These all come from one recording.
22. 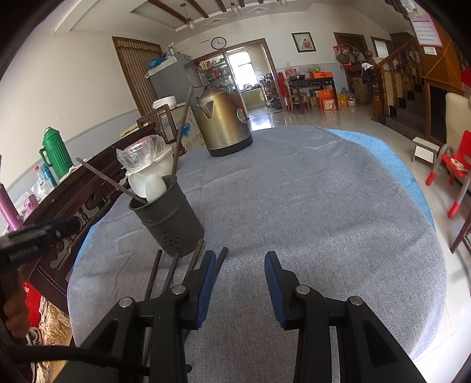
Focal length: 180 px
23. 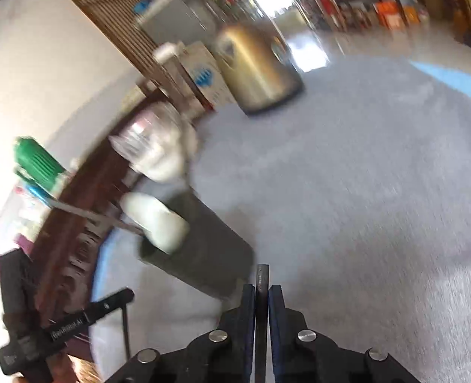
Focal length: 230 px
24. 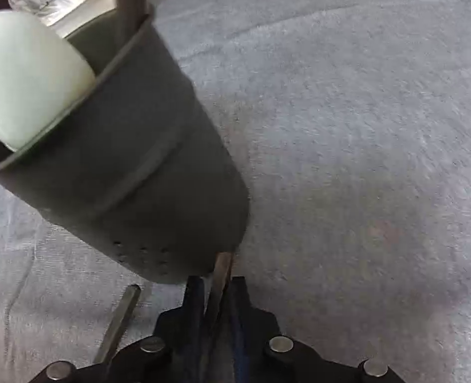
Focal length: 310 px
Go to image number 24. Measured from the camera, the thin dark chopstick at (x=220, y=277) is one hundred twenty-three millimetres away.
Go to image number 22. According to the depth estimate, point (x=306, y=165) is three hundred seventeen millimetres from the camera.
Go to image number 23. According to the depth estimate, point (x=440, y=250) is one hundred seven millimetres from the camera.
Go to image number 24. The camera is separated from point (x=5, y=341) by one hundred forty millimetres.
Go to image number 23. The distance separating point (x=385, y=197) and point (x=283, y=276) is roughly one hundred nine millimetres.
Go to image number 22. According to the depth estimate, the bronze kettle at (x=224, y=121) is four hundred ninety-seven millimetres from the camera.
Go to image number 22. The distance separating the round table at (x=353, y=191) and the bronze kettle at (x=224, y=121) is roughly four hundred eighteen millimetres.
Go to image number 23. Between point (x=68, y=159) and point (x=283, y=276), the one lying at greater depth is point (x=68, y=159).
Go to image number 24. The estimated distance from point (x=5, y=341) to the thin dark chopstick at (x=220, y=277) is one hundred fifty-five millimetres.
